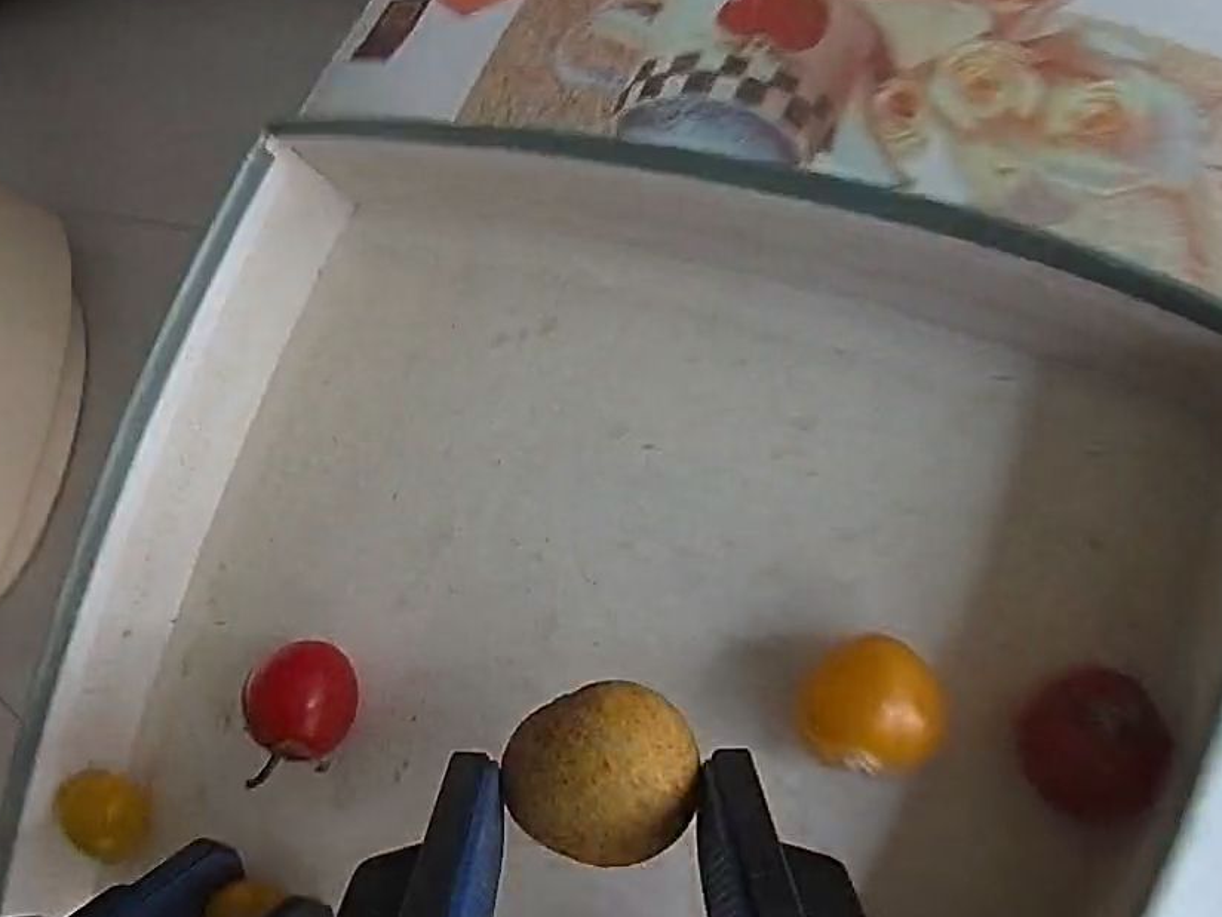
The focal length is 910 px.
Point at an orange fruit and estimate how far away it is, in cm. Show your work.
Position in the image: (868, 702)
Edges: (823, 760), (922, 660)
Size in pixels = √((922 − 823)² + (760 − 660)²) = 141 px
True size ≈ 2.1 cm
Depth = focal length × true size ÷ size in pixels = 910 × 2.1 ÷ 141 = 13.6 cm
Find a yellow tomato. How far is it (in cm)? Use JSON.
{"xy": [101, 809], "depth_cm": 18.7}
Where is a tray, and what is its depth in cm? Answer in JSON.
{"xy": [522, 420], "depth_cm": 17.9}
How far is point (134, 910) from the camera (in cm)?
15.5
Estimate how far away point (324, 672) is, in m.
0.168
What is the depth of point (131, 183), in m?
1.240
